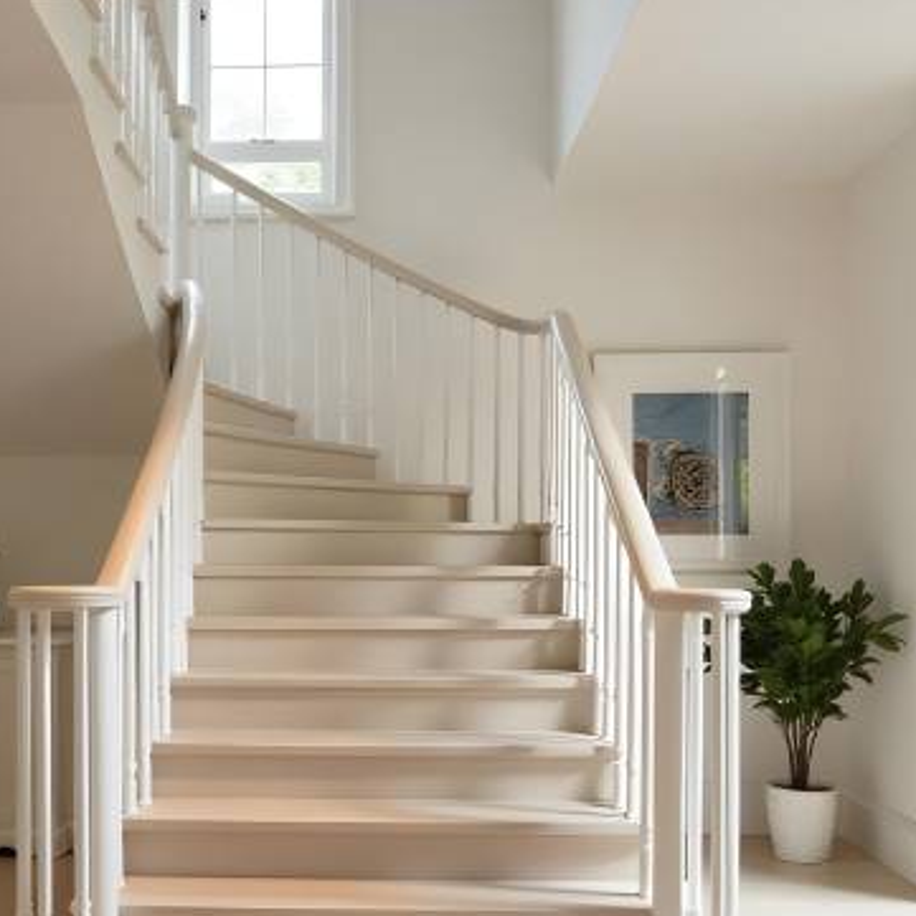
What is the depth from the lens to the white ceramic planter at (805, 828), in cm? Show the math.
Edge pixels: (801, 788), (801, 864)
Real size parallel to the image plane ~ 27.7 cm
Size in the image = 864 - 788 = 76 px
Focal length ~ 1320 px
Depth = focal length * real size / size in the image = 1320 * 27.7 / 76 = 481.1 cm
